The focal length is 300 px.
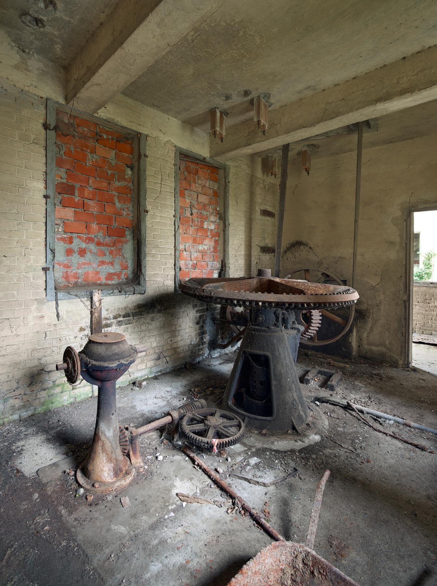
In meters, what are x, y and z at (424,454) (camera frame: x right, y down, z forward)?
(1.57, 1.24, 2.26)

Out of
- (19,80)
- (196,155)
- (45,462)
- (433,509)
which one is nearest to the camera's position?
(433,509)

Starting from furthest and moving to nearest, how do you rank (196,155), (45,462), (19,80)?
(196,155) > (19,80) > (45,462)

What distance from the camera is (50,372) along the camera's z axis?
2.78 meters

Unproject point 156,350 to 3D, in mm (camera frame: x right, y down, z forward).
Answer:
(-777, 720, 3689)

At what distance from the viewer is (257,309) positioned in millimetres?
2557

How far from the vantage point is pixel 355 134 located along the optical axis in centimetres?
412

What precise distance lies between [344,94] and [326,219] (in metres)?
2.14

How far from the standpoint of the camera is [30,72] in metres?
2.56

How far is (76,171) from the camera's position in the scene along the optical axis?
118 inches

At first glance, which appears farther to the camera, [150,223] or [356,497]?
[150,223]

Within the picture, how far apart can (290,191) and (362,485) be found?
466 centimetres

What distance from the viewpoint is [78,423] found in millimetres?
2602

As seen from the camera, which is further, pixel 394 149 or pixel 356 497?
pixel 394 149

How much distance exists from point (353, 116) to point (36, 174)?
3.16 m

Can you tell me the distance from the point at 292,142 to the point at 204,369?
3.31 metres

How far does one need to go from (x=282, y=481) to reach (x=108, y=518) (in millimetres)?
1076

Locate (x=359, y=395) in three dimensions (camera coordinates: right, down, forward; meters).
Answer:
(1.56, 1.13, 3.29)

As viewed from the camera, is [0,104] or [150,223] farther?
[150,223]

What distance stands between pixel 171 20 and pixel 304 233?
3.91 meters

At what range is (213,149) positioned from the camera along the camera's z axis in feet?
13.8

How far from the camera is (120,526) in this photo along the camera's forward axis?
160 centimetres

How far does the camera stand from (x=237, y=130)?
12.9 ft
